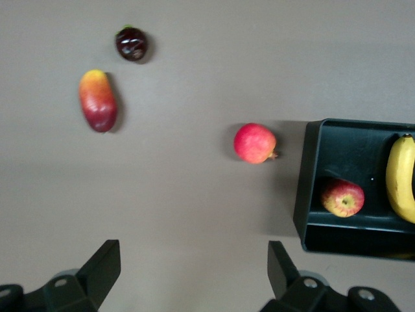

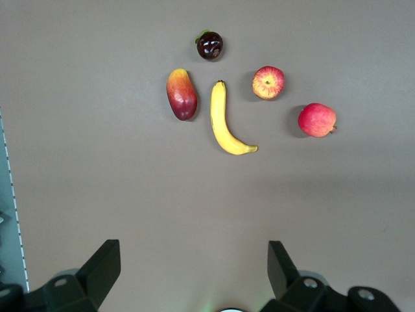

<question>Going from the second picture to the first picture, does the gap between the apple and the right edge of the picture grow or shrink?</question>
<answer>Shrink.</answer>
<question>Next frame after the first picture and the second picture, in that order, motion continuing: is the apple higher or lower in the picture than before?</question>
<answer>Higher.</answer>
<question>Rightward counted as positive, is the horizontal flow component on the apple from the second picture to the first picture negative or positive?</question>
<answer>Positive.</answer>
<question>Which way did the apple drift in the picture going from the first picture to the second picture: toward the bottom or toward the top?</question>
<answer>Toward the top.</answer>
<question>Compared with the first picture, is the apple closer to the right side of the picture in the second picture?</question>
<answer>No.</answer>
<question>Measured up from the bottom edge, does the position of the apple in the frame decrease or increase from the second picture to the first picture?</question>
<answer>Decrease.</answer>
